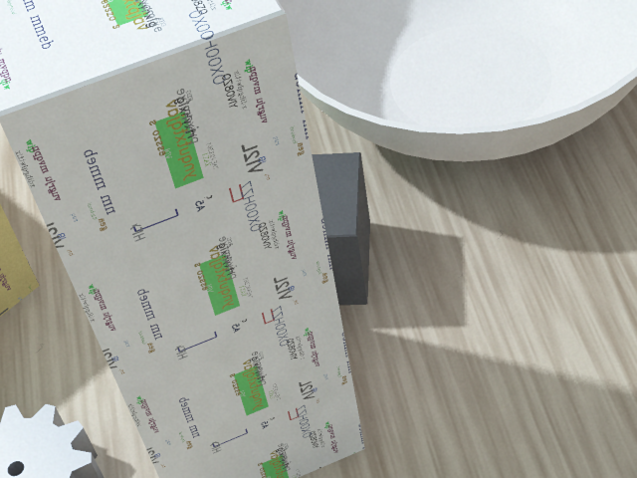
**Question:** So how far away from us is pixel (321,123) in this picture?
**Answer:** about 53.6 cm

**Question:** So how far away from us is pixel (452,212) in this picture?
**Answer:** about 49.4 cm

**Question:** So how far away from us is pixel (257,357) in this picture?
**Answer:** about 36.6 cm

**Question:** So how far away from us is pixel (624,41) in this picture?
**Answer:** about 51.4 cm

**Question:** So how far away from us is pixel (131,285) in this picture?
**Answer:** about 32.3 cm

**Question:** So how far away from us is pixel (98,323) in this picture?
**Answer:** about 32.8 cm

**Question:** Depth reading at pixel (333,406)?
**Answer:** about 40.1 cm

